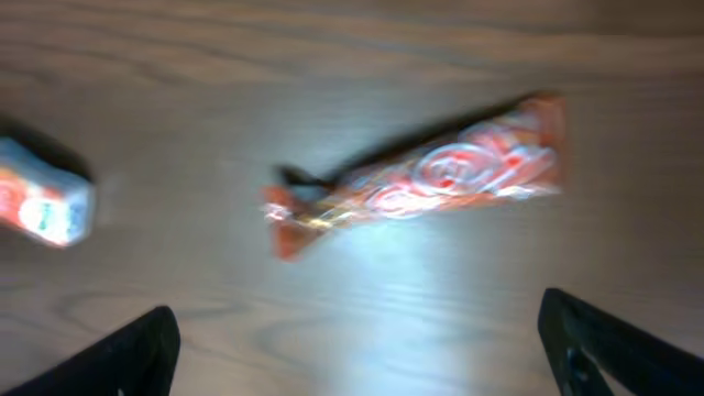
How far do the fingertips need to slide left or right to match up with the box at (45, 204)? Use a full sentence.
The lateral move that lines the hand up with the box at (45, 204) is 20.6 centimeters to the left.

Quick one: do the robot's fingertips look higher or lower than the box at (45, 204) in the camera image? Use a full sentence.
The robot's fingertips are lower in the camera image.

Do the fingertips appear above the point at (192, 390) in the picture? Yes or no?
Yes.

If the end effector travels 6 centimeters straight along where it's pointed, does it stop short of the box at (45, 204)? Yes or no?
Yes.

